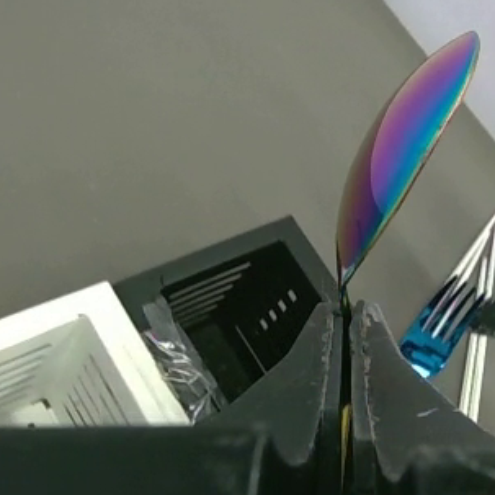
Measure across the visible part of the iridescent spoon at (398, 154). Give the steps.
Physical size: about 1.2 cm
Endpoints: (368, 136), (422, 168)
Size in the image = sqrt((422 - 368)^2 + (168 - 136)^2) = 63 px
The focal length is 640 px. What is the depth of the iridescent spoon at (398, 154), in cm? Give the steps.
Depth = focal length * physical size / size in the image = 640 * 1.2 / 63 = 12.2 cm
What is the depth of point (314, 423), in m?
0.079
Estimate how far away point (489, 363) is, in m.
0.550
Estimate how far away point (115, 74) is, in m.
0.507
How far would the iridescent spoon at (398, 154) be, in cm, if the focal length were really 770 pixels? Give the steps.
Depth = focal length * physical size / size in the image = 770 * 1.2 / 63 = 14.7 cm
